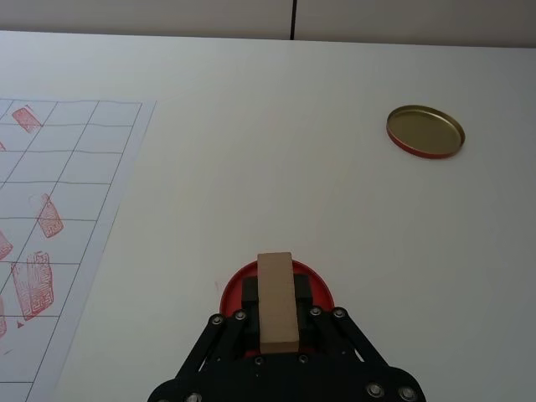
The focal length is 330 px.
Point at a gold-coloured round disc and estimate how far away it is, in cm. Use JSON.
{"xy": [425, 130], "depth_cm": 29.2}
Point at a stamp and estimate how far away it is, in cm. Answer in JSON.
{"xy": [279, 306], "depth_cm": 15.3}
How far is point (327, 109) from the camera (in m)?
0.311
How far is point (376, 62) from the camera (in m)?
0.364
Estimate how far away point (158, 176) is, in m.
0.253
